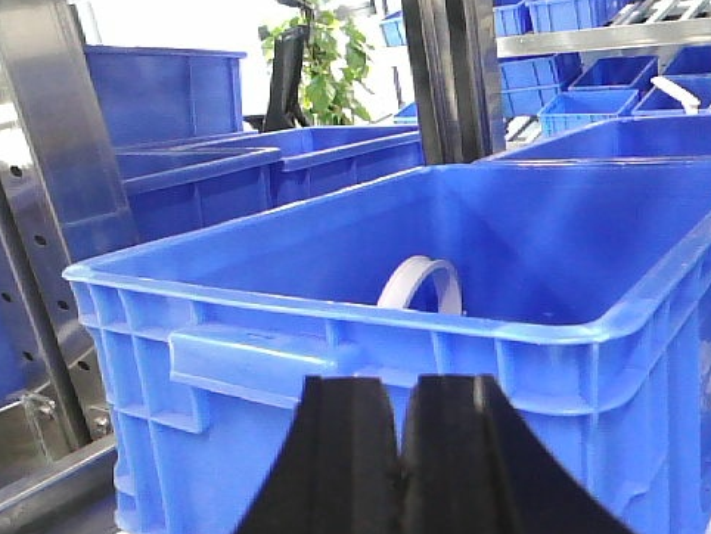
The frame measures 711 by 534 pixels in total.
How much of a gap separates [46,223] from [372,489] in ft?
1.532

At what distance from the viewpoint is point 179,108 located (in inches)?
54.63

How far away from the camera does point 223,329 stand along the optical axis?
13.59 inches

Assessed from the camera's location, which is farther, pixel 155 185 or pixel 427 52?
pixel 427 52

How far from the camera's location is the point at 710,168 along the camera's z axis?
0.586 meters

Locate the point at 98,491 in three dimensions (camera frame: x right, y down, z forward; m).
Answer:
(-0.168, 0.147, 0.502)

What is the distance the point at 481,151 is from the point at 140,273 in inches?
23.05

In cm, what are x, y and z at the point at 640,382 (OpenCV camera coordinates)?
(10.8, 4.4, 27.4)

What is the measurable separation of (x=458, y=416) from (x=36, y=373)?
21.40 inches

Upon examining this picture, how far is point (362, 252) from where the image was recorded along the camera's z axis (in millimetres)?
649

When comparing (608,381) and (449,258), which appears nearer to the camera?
(608,381)

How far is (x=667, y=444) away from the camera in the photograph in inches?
12.65

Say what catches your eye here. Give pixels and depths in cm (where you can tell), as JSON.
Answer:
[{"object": "green plant", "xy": [317, 42]}, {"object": "blue bin", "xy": [369, 344], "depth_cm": 29.9}]

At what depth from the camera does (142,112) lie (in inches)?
52.29

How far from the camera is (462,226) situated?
74.6cm

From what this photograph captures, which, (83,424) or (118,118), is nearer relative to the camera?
(83,424)

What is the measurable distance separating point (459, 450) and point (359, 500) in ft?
0.054

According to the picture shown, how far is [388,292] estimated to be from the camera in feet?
1.648
